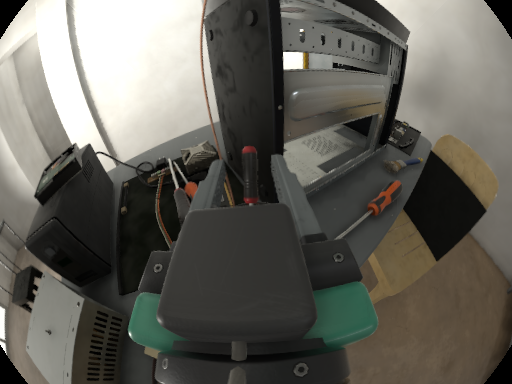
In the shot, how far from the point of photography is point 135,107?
1369mm

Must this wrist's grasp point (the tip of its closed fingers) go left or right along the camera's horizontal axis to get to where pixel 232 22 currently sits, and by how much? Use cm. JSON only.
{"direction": "left", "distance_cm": 2.0}

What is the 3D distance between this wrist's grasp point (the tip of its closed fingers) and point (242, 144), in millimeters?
119

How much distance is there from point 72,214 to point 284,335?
305 mm

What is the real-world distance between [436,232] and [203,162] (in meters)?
0.87

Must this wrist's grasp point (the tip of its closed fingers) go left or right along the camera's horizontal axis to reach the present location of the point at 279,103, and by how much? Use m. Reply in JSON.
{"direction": "right", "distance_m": 0.031}

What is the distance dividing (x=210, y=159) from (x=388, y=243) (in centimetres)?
66.2

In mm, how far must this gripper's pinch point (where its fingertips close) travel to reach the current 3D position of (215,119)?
2068

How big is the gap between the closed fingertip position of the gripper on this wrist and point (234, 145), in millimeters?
155

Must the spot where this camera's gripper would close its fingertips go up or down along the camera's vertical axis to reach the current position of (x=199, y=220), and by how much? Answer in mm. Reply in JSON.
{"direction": "down", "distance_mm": 33}

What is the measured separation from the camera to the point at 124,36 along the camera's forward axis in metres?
0.86

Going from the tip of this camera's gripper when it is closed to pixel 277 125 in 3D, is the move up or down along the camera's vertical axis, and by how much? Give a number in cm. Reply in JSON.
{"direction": "up", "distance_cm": 4.4}

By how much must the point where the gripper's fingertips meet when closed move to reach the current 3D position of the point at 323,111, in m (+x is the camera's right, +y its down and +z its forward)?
(0.093, -0.077, 0.036)

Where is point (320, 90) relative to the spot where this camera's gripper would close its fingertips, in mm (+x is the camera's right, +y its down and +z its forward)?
(83, -95, 13)

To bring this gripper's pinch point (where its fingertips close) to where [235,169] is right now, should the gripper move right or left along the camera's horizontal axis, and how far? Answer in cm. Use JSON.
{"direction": "left", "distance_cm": 3.4}

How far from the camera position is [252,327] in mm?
24

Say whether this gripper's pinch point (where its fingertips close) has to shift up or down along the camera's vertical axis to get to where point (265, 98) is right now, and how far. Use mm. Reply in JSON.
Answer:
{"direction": "up", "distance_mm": 71}

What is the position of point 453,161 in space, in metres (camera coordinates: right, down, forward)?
(0.845, -0.130, 0.422)

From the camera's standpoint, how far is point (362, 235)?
0.786ft

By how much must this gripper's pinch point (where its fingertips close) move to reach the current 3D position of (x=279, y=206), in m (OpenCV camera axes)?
(0.014, 0.029, -0.117)
